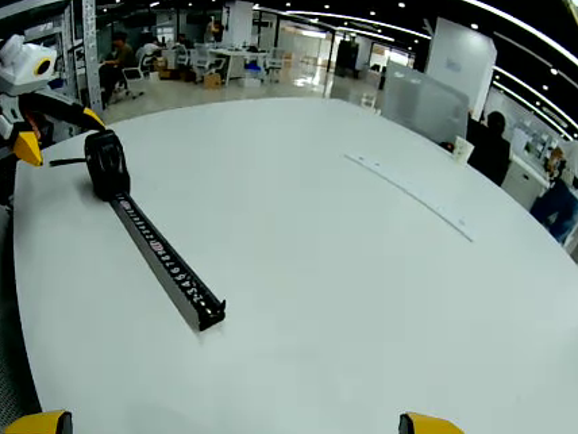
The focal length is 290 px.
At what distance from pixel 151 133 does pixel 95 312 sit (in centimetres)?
39.1

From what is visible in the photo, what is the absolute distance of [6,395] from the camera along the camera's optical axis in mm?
101

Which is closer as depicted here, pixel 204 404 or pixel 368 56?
pixel 204 404

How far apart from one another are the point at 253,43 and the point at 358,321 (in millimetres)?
5401

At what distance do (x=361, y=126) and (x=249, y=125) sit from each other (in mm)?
340

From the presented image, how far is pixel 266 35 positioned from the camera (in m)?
4.63

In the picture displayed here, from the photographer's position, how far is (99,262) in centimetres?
22.3

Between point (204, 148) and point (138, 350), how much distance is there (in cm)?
34.9

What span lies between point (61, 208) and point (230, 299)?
254 mm

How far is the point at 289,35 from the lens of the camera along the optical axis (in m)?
4.67

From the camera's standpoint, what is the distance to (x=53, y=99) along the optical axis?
0.27m

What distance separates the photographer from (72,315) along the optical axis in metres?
0.17

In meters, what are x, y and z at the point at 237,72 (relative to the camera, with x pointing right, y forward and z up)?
(-0.683, 3.978, 2.267)

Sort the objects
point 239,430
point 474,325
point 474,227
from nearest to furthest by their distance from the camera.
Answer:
point 239,430, point 474,325, point 474,227

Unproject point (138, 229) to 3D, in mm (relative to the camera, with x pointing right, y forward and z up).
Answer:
(-151, 261, -8)

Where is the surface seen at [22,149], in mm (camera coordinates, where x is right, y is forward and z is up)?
(-266, 196, 91)

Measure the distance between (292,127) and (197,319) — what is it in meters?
0.49

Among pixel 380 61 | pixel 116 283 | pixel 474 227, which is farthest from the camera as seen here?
pixel 380 61

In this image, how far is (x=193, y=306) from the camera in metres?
0.20

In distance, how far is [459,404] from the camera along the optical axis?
0.594ft

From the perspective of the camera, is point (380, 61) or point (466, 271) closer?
point (466, 271)

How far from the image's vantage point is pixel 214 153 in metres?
0.43
